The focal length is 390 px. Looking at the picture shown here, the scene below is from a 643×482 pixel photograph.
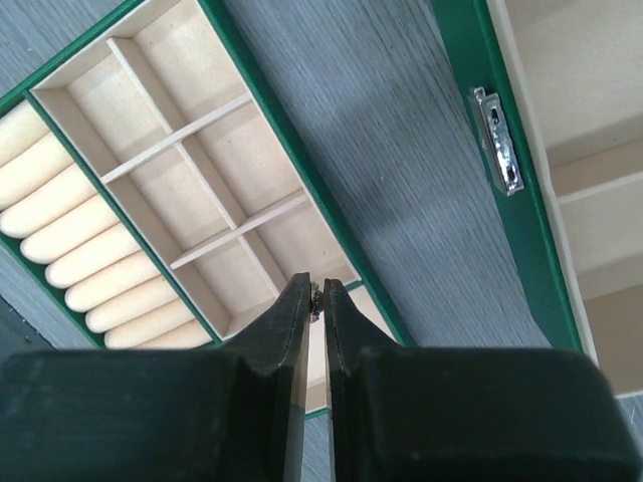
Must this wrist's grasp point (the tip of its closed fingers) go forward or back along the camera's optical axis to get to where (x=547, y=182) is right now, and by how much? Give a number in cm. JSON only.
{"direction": "back", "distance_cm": 3.1}

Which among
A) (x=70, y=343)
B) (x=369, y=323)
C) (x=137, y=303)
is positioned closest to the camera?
(x=369, y=323)

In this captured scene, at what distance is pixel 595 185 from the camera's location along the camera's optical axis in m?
0.14

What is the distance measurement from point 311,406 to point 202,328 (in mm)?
77

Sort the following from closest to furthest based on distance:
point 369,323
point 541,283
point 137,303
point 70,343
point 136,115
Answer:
point 369,323, point 541,283, point 136,115, point 137,303, point 70,343

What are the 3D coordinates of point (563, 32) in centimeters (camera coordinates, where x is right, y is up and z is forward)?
(9.3, 8.1, 15.1)

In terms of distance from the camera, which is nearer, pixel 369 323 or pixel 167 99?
pixel 369 323

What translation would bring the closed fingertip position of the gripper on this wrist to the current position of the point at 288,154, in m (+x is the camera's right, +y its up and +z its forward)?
(-0.011, 0.053, 0.011)

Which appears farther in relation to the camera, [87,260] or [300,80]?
[87,260]

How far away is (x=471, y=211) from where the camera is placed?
0.19 m

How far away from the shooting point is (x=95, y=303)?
208 millimetres

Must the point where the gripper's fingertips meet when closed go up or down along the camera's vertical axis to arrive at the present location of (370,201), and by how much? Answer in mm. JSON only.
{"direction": "up", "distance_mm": 37}

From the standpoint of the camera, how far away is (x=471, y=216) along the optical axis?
0.19 m

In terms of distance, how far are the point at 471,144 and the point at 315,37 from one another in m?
0.08

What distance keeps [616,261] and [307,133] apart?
0.16 m

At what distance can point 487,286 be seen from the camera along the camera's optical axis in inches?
8.03

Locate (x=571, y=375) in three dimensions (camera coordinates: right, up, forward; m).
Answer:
(0.021, -0.012, 0.033)

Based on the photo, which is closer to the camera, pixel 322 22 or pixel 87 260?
pixel 322 22

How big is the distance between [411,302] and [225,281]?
10.1 centimetres

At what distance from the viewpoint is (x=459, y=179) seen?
0.18 meters

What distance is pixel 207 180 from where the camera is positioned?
17.5cm

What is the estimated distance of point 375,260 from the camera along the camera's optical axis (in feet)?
0.67

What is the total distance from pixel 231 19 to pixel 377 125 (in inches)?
2.97

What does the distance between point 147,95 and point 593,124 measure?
0.19 metres

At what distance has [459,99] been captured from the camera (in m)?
0.17

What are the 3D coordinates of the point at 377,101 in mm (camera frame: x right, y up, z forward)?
(24, 61, 172)

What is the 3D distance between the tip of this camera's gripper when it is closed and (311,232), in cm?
5.0
